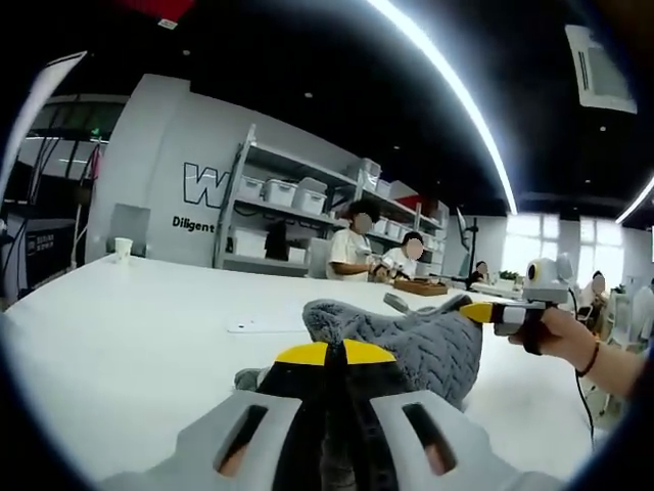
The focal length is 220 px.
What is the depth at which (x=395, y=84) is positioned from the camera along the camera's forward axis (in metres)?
1.800

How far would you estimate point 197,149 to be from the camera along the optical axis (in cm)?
203.0

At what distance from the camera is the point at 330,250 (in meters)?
1.705

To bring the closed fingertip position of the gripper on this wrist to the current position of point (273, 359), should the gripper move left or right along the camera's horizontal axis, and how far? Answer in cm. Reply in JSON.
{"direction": "left", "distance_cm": 8.2}

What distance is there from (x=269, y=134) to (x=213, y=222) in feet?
4.522

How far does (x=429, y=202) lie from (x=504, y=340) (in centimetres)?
482.0

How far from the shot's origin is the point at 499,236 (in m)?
4.387

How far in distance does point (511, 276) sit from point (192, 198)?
492.9 cm

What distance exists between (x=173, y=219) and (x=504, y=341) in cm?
281.0

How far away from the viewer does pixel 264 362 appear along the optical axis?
26.5 cm

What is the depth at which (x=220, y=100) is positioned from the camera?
81.28 inches

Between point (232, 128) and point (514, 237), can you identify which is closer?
point (232, 128)

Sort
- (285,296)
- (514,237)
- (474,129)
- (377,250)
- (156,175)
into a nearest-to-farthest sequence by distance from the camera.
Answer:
1. (285,296)
2. (156,175)
3. (474,129)
4. (377,250)
5. (514,237)

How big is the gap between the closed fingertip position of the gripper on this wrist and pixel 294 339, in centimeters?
28.4

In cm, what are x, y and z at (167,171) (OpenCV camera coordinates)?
(-185.1, -83.6, 183.0)

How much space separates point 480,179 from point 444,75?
2953 mm

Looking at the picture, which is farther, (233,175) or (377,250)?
(377,250)

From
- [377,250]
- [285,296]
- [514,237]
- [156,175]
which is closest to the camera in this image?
[285,296]

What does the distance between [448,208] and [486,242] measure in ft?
4.730

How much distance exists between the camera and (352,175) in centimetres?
309.6

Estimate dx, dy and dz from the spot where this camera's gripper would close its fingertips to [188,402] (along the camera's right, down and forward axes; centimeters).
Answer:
(-13.8, 10.5, 1.2)

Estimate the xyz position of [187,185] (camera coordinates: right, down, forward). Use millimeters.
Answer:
(-1642, -683, 2026)

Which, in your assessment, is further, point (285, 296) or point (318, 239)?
point (318, 239)

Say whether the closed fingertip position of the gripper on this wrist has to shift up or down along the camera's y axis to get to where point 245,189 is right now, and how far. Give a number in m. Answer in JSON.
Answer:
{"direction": "up", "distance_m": 0.619}

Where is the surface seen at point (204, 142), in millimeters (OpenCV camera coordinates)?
(-1505, -1227, 2066)

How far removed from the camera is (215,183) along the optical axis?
7.359 ft

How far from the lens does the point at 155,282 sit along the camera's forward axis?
441 millimetres
